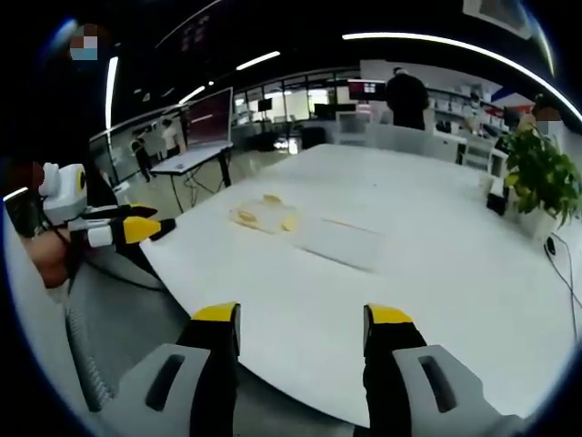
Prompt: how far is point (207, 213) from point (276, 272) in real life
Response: 347 mm

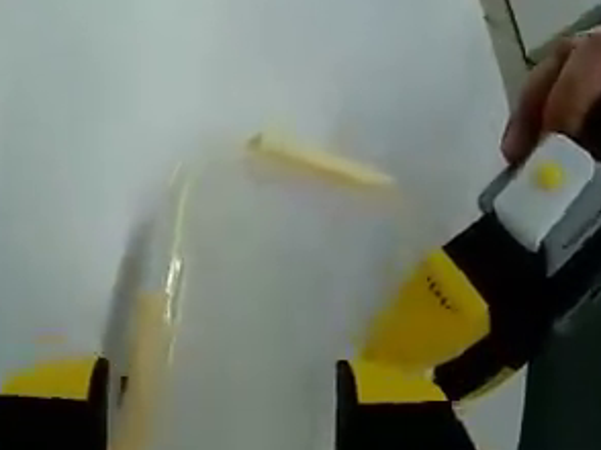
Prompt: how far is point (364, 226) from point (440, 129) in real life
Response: 116 mm

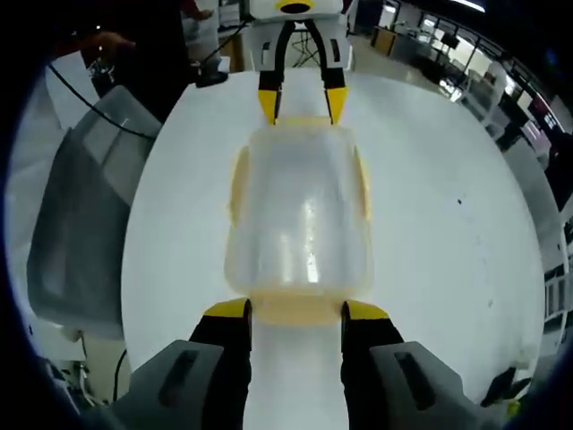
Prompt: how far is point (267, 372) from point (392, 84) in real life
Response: 757 mm

